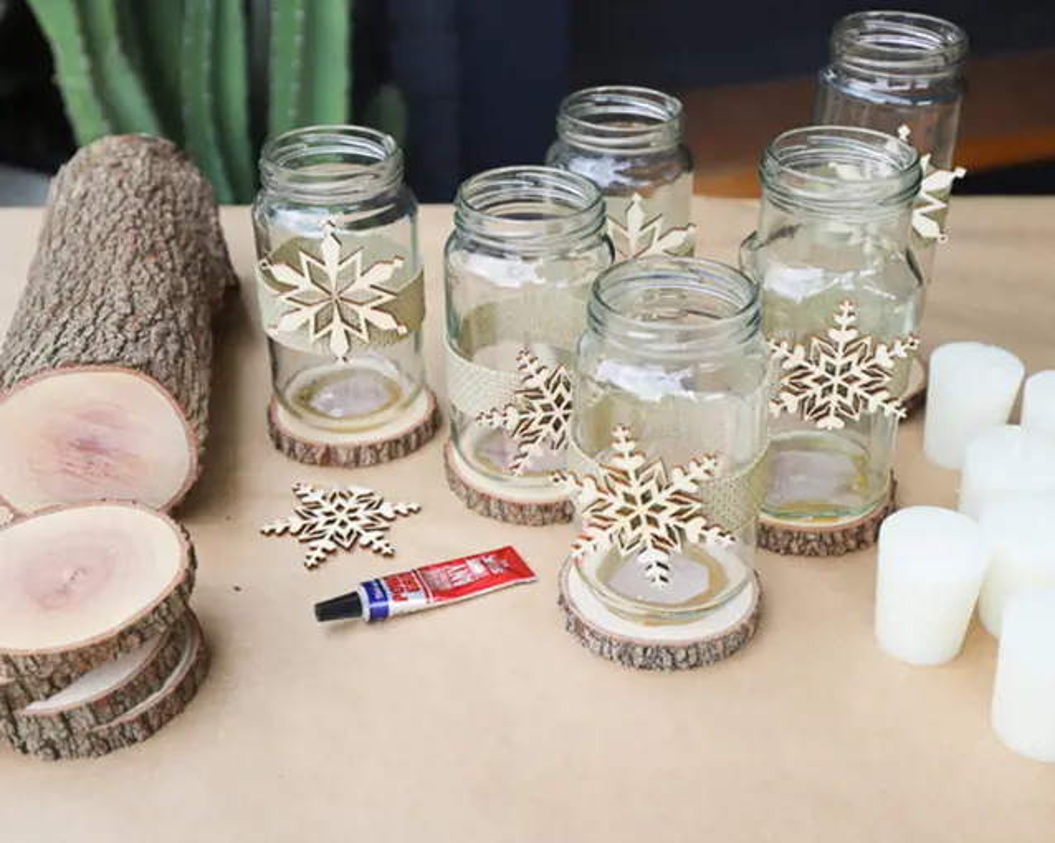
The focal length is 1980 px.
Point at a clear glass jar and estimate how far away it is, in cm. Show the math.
Pixel: (834, 314)
Opposite edges: (830, 519), (840, 129)
Apparent span = sqrt((840 - 830)^2 + (519 - 129)^2) = 390 px
True span ≈ 15.9 cm
Distance from the camera = focal length * true span / apparent span = 1980 * 15.9 / 390 = 80.7 cm
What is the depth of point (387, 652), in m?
0.761
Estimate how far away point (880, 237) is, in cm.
80.9
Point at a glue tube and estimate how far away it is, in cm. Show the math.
Pixel: (429, 587)
Opposite edges: (316, 614), (526, 564)
Apparent span = sqrt((526 - 316)^2 + (614 - 564)^2) = 216 px
True span ≈ 8.6 cm
Distance from the camera = focal length * true span / apparent span = 1980 * 8.6 / 216 = 78.8 cm
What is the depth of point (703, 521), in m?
0.715
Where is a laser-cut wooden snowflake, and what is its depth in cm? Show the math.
Pixel: (642, 508)
Opposite edges: (556, 481), (731, 536)
Apparent span = sqrt((731 - 556)^2 + (536 - 481)^2) = 183 px
True span ≈ 6.7 cm
Distance from the camera = focal length * true span / apparent span = 1980 * 6.7 / 183 = 72.5 cm
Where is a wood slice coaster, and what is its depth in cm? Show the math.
Pixel: (657, 637)
Opposite edges: (566, 622), (753, 637)
Apparent span = sqrt((753 - 566)^2 + (637 - 622)^2) = 188 px
True span ≈ 7.1 cm
Distance from the camera = focal length * true span / apparent span = 1980 * 7.1 / 188 = 74.8 cm
